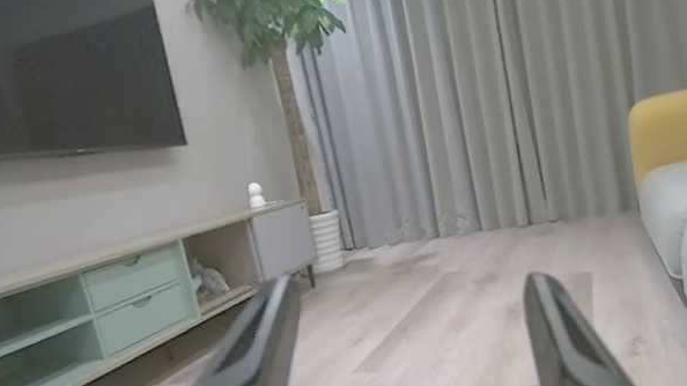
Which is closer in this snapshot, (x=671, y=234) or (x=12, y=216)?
(x=671, y=234)

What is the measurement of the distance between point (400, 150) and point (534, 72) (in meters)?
1.04

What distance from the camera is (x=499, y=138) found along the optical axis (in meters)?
3.75

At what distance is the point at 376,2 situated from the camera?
3.99 meters

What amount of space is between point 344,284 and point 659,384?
2.02 m

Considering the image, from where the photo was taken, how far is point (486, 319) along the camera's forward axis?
198.7cm

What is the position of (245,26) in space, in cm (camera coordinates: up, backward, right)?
(93.2, -336.5, -53.7)

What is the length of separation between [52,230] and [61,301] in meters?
0.43

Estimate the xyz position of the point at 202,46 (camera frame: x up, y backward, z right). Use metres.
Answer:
(0.789, -3.272, -0.752)

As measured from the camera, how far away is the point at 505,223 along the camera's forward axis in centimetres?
378.3

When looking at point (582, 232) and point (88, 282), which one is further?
point (582, 232)

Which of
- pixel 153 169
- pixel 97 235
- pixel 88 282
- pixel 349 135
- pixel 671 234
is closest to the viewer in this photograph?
pixel 671 234

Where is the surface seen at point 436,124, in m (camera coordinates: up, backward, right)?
(0.471, -3.907, 0.646)

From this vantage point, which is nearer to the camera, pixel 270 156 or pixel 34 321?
pixel 34 321

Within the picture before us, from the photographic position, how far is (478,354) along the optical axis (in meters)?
1.67

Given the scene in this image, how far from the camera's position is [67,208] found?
7.626ft

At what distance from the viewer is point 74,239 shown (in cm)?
232.6

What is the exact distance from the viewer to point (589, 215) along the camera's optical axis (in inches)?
139.73

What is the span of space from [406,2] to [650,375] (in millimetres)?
3162

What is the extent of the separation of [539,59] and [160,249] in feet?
8.60

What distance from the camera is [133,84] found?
2.61 meters

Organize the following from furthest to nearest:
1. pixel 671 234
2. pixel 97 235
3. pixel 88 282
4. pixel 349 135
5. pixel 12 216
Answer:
pixel 349 135, pixel 97 235, pixel 12 216, pixel 88 282, pixel 671 234

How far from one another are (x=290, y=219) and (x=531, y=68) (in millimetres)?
1860
